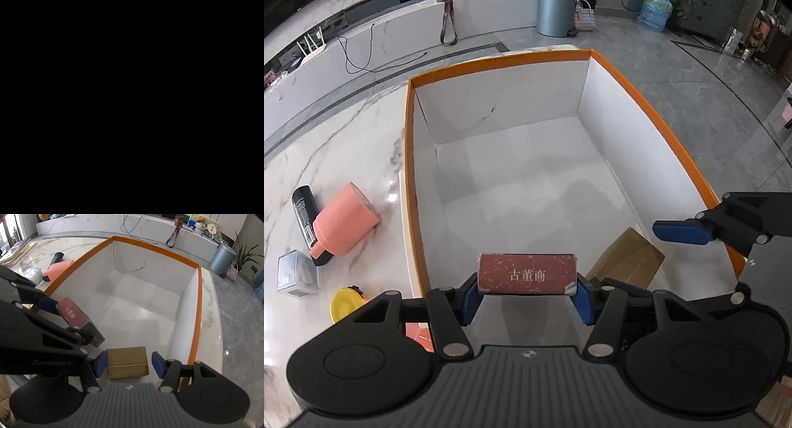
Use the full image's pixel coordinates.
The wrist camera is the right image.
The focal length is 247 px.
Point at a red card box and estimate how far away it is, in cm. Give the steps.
Location: (527, 274)
Opposite edges: (477, 274), (576, 275)
Span in the image = √((576 − 477)² + (275 − 274)²) = 99 px
True span ≈ 5.1 cm
Depth = focal length × true span ÷ span in the image = 247 × 5.1 ÷ 99 = 12.7 cm
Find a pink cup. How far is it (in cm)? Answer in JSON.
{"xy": [345, 221], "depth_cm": 20.6}
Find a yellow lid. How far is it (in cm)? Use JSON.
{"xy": [345, 304], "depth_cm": 19.2}
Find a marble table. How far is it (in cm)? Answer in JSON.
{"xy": [347, 149], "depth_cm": 30.6}
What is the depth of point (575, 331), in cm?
21.5
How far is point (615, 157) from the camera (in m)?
0.274
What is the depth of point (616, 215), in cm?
26.6
